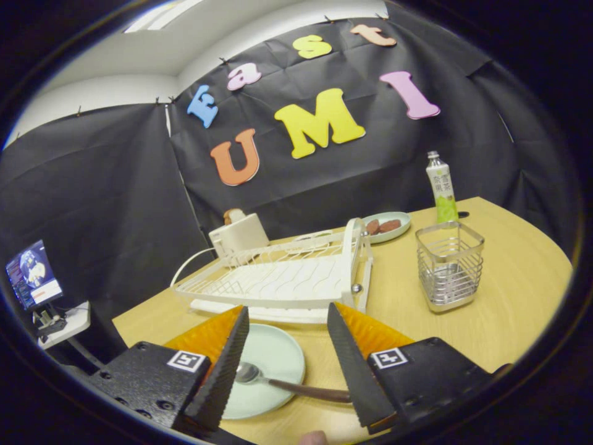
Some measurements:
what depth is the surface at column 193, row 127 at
0.962 m

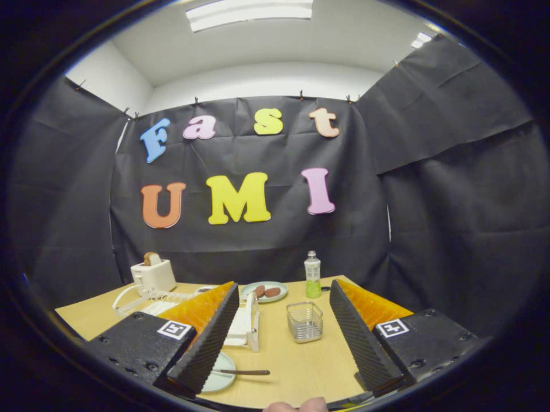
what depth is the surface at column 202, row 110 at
1.027 m

